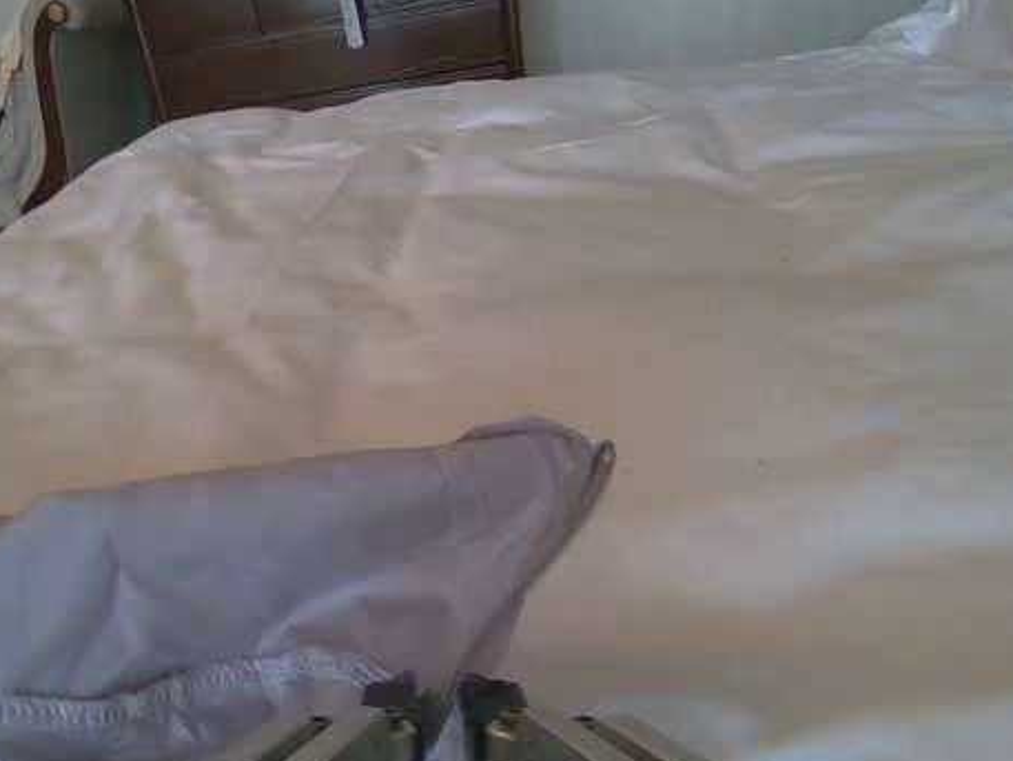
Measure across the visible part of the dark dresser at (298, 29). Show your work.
Real span ~ 114.4 cm
Opposite edges: (141, 44), (514, 10)
Span in the image = sqrt((514 - 141)**2 + (44 - 10)**2) = 375 px
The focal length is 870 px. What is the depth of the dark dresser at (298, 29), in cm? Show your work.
Distance = focal length * real span / span in the image = 870 * 114.4 / 375 = 265.4 cm
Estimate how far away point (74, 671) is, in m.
0.217
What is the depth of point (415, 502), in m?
0.220
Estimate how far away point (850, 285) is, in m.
0.457
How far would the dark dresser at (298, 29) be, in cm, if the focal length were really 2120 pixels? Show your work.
Distance = focal length * real span / span in the image = 2120 * 114.4 / 375 = 646.7 cm
